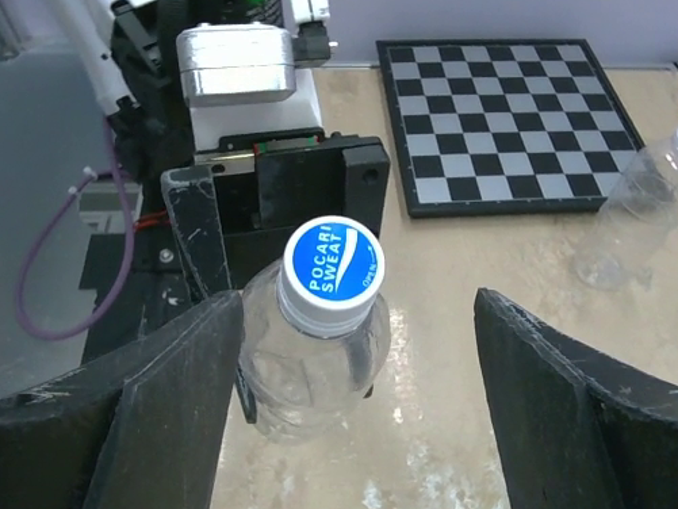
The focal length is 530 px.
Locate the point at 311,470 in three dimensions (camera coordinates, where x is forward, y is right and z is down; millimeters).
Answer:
(444, -22, 178)

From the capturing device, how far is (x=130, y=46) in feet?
1.076

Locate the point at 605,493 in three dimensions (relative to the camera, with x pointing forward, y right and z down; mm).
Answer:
(70, 35, 32)

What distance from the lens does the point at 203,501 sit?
0.115 m

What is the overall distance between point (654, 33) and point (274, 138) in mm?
790

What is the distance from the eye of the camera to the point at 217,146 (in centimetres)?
24.4

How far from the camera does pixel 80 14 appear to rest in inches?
16.58

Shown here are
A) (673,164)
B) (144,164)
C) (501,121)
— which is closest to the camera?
(673,164)

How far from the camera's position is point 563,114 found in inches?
26.22

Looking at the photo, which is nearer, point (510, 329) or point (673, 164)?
point (510, 329)

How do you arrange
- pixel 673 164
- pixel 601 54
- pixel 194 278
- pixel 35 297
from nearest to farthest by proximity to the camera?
pixel 194 278 → pixel 673 164 → pixel 35 297 → pixel 601 54

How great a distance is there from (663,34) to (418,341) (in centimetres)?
65.4

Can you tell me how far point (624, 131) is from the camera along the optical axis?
2.137ft

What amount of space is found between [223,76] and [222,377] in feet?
0.374

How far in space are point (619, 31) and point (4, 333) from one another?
0.879 metres

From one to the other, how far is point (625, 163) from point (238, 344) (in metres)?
0.621

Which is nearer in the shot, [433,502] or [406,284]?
[433,502]

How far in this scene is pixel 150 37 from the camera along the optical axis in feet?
1.081

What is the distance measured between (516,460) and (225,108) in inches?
7.31

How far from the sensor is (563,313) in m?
0.531

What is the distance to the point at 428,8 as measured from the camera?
2.379ft

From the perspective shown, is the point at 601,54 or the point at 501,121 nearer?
the point at 501,121

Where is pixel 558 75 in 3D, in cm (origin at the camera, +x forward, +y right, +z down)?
(71.2, 30.3, -24.8)
